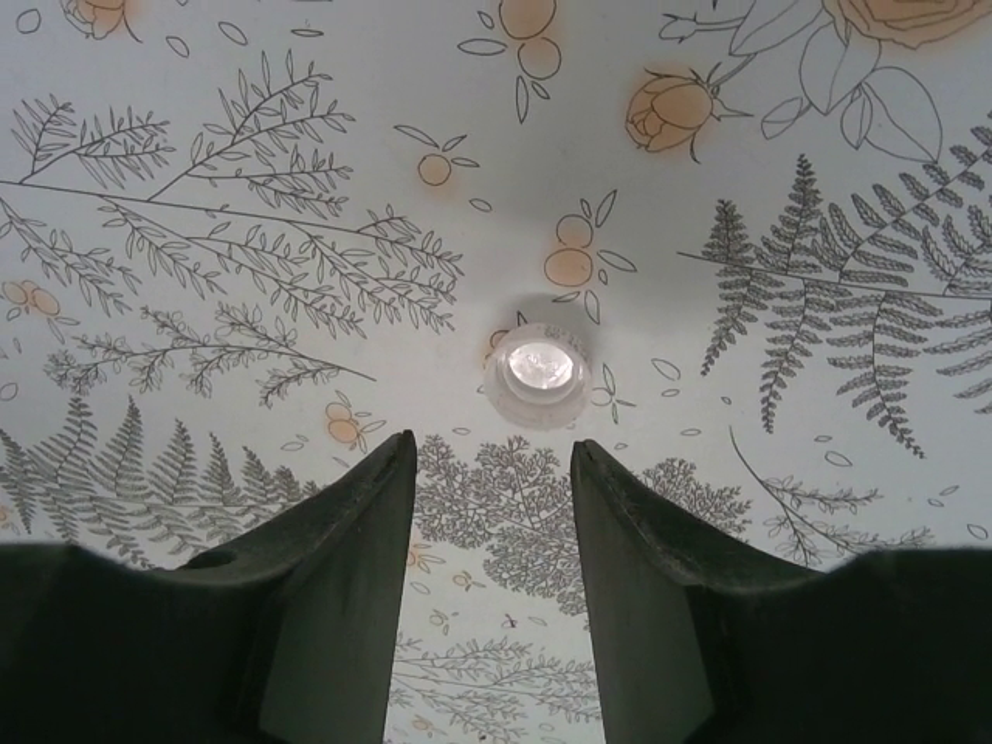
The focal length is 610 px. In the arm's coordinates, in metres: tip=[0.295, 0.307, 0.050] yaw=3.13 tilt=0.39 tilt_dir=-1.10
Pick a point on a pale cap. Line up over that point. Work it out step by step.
Pale cap: at (537, 372)
Spot straight below the gripper: (517, 372)
Gap right in the image ≈ 0.006 m
Gap up in the image ≈ 0.000 m
Image right, in the arm's axes = (cos(yaw), sin(yaw)) = (cos(3.13), sin(3.13)) = (-1.000, 0.012)
Image up, in the arm's axes = (-sin(yaw), cos(yaw)) = (-0.012, -1.000)
Move = gap right × image right + gap up × image up = 0.006 × (-1.000, 0.012) + 0.000 × (-0.012, -1.000) = (-0.006, 0.000) m
Target = tip + move = (0.295, 0.307) + (-0.006, 0.000) = (0.289, 0.307) m
Distance to move = √((-0.006)² + 0.000²) = 0.006 m
Already lined up (within 0.02 m)? 0.006 < 0.02, so yes
